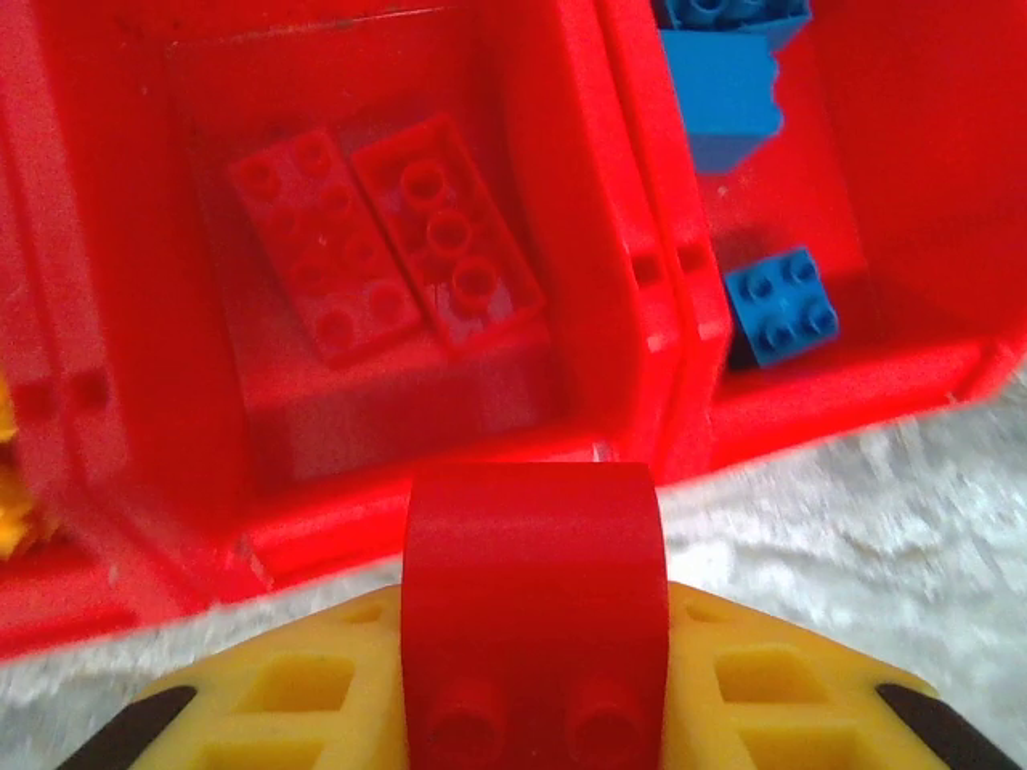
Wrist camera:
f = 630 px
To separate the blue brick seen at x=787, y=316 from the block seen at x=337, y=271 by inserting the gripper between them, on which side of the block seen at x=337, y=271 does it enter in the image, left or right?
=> right
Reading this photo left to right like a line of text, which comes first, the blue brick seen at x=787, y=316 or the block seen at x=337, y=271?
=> the block
